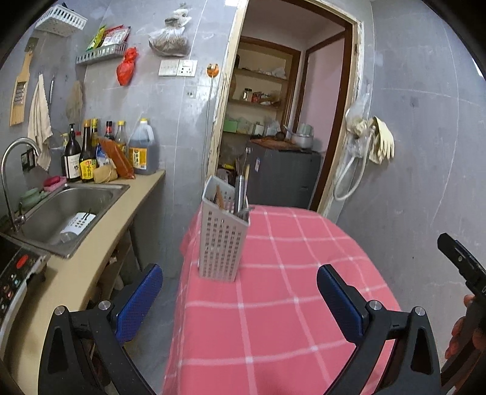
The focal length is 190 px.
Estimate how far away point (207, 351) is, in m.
0.20
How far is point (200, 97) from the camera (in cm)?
71.0
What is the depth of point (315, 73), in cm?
134.9
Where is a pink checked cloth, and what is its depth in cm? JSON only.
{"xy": [262, 334], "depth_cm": 24.1}
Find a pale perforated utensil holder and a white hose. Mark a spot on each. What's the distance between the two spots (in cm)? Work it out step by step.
Pale perforated utensil holder: pixel (223, 232), depth ~ 28.6 cm
White hose: pixel (365, 158), depth ~ 78.3 cm
Offset across the image ~ 74.0 cm
Depth offset = 78.3 - 28.6 = 49.7 cm
Distance = sqrt(offset across the image**2 + depth offset**2) = sqrt(74.0**2 + 49.7**2) = 89.1 cm
